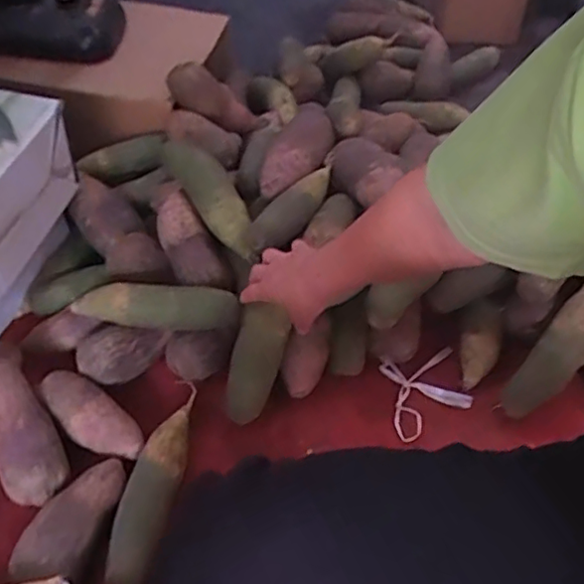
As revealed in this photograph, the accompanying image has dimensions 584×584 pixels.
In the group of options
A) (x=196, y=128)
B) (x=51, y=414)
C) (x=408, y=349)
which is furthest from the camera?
(x=196, y=128)

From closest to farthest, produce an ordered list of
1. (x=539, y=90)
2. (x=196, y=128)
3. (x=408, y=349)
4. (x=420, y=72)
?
(x=539, y=90)
(x=408, y=349)
(x=196, y=128)
(x=420, y=72)

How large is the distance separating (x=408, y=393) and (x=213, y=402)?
0.257m

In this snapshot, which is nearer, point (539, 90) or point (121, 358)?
point (539, 90)

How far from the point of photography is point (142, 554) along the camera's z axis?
2.046ft

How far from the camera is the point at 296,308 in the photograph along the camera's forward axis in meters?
0.628

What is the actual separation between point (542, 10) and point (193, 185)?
3.556ft

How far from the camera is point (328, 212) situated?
0.854 m

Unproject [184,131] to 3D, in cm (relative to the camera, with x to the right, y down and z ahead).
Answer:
(-16.4, -24.4, 93.5)

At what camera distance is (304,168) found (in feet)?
2.923

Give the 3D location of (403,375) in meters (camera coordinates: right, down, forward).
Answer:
(0.151, 0.113, 0.828)

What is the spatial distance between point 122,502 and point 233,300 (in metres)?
0.265

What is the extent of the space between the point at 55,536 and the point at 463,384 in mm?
519

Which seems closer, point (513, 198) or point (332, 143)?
point (513, 198)

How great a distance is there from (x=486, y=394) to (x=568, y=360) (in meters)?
0.109

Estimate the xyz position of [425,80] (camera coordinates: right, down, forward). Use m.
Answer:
(0.281, -0.444, 1.292)

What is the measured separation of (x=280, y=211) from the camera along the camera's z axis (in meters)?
0.827

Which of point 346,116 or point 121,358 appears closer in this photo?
point 121,358

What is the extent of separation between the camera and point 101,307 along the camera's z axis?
0.774 meters

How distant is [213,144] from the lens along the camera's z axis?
3.072 ft

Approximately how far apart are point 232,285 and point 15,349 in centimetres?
31.7

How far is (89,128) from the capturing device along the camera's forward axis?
3.153ft

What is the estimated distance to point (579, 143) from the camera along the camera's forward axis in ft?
0.904
